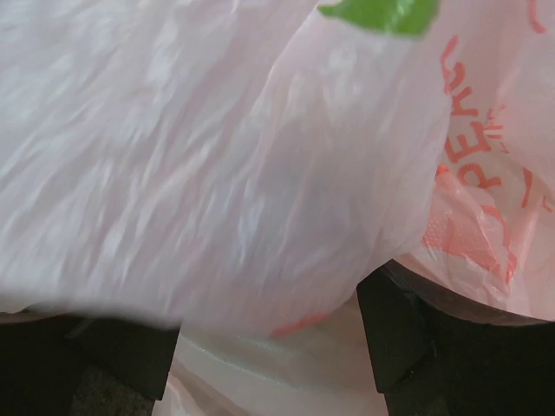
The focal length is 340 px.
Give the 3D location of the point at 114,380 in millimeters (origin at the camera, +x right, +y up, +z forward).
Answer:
(-42, -43, 84)

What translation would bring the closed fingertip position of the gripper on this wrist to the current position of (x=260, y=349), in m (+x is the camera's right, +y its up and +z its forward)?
(-0.008, -0.063, 0.045)

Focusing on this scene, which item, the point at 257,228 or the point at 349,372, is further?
the point at 349,372

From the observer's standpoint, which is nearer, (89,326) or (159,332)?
(89,326)

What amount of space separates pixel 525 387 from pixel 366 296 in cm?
8.1

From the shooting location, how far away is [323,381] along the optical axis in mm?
194

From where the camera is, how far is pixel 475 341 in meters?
0.054

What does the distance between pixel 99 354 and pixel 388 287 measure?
7.7 centimetres

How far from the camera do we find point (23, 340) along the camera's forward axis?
2.17 inches

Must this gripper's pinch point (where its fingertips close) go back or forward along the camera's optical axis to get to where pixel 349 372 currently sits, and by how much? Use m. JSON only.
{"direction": "forward", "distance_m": 0.043}

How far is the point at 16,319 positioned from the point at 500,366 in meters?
0.084

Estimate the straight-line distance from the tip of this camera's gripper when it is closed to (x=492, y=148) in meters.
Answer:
0.136

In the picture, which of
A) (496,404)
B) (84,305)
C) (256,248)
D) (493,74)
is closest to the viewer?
(496,404)

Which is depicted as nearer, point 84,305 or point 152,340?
point 84,305

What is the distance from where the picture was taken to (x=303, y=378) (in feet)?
0.638

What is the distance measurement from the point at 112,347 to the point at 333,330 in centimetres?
13.6

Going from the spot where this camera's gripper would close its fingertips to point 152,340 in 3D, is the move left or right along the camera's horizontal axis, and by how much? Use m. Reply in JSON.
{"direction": "left", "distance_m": 0.036}

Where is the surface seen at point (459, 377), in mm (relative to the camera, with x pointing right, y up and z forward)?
(32, -31, 61)

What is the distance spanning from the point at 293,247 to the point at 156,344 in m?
0.055

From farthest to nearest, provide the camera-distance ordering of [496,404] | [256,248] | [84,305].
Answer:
[256,248], [84,305], [496,404]

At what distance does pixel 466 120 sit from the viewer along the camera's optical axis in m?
0.186

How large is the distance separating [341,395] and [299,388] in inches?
0.94

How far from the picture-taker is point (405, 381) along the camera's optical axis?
0.087m

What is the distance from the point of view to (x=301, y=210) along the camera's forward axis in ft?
0.343

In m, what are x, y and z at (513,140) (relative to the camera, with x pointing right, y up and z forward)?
(0.128, 0.037, 0.189)

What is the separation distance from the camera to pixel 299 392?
194 millimetres

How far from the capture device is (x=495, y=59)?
19.0 cm
